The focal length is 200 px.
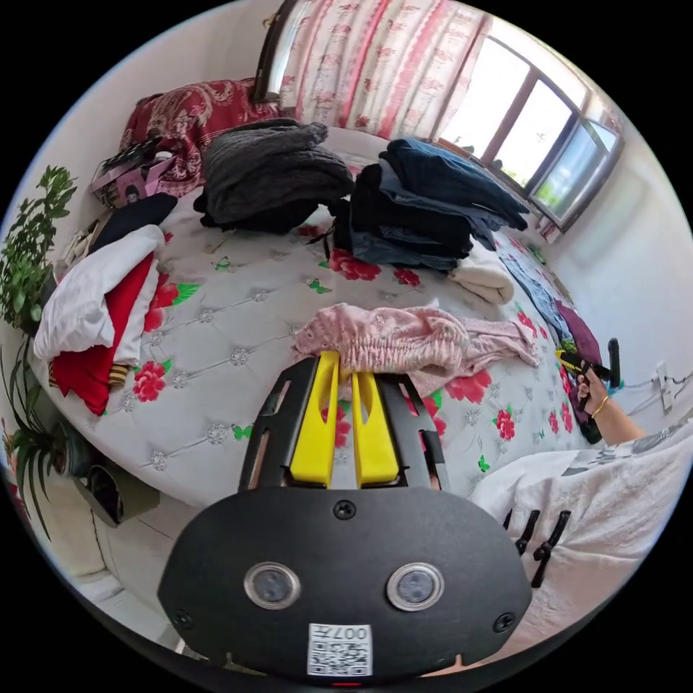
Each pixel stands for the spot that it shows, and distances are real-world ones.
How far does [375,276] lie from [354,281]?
77 millimetres

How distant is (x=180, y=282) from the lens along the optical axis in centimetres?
41.1

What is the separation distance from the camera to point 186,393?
312 millimetres

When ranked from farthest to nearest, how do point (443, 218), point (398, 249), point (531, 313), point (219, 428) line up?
point (531, 313) > point (398, 249) > point (443, 218) > point (219, 428)

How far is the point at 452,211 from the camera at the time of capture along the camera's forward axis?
0.405 m

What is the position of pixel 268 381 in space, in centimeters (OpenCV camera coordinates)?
(-15.8, 5.7, 37.1)

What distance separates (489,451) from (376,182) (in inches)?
29.98

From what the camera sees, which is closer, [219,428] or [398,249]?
[219,428]

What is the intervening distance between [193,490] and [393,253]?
2.542 feet

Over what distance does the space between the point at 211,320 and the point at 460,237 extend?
67.0 centimetres

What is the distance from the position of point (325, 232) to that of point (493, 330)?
666 mm

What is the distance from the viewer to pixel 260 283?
0.471 m

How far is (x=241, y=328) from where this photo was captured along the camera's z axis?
0.405 meters

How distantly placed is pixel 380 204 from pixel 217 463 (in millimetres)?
671

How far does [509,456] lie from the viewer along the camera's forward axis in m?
0.418

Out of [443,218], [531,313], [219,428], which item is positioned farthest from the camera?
[531,313]

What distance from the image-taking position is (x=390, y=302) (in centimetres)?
55.2

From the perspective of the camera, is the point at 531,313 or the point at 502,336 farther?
the point at 531,313

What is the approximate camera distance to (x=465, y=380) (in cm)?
49.1

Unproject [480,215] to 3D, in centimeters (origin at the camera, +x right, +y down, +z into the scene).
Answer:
(34.0, -35.5, 39.4)

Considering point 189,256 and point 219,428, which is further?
point 189,256

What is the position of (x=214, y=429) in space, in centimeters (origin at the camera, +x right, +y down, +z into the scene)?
(-24.0, 13.8, 29.9)

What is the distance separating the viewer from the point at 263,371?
37.7 centimetres
